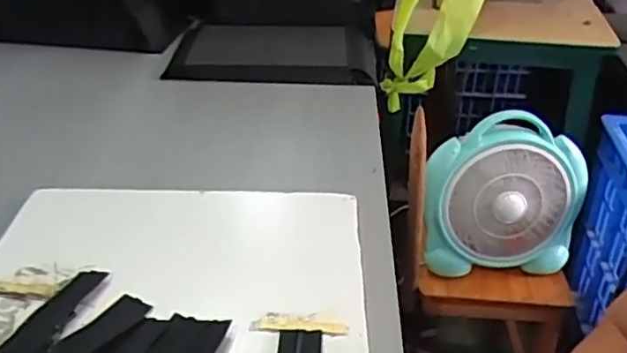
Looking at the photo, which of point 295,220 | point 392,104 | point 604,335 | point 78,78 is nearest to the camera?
point 604,335

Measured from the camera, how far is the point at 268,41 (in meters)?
0.949

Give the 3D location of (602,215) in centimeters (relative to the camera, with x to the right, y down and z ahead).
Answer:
(48.5, 6.6, 110.8)

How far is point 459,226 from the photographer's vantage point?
3.316 ft

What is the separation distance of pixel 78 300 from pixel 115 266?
0.155 m

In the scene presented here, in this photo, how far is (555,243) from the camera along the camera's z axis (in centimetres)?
98.3

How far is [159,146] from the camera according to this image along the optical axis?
1.009 metres

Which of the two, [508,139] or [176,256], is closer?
[176,256]

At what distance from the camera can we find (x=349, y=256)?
2.169 feet

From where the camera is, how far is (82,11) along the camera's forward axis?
925mm

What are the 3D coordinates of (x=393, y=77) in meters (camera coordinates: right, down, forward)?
(0.126, -0.156, 1.024)

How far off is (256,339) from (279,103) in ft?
1.636

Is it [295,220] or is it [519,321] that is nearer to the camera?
[295,220]

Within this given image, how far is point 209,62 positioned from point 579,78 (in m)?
0.576

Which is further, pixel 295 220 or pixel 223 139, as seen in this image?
pixel 223 139

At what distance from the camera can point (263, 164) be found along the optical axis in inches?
42.26

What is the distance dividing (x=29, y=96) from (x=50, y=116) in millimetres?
41

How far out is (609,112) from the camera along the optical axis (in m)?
1.085

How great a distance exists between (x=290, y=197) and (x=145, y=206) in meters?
0.140

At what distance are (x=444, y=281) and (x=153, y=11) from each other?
2.006 feet

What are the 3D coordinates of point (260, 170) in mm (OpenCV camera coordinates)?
(-89, -10, 1087)

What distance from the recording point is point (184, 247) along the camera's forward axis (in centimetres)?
64.5

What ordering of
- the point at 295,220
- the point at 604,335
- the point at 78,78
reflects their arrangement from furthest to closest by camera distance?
1. the point at 78,78
2. the point at 295,220
3. the point at 604,335
